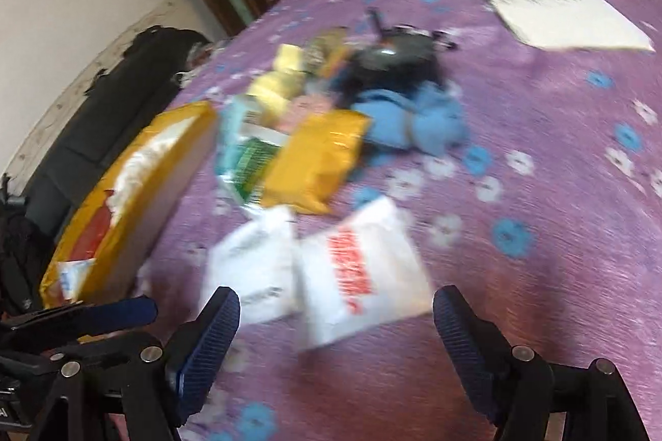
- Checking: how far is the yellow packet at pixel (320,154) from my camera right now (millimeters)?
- Approx. 194 mm.
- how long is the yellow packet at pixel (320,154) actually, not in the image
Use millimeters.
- Approx. 73 mm.
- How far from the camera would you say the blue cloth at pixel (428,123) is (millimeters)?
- Approx. 185 mm.
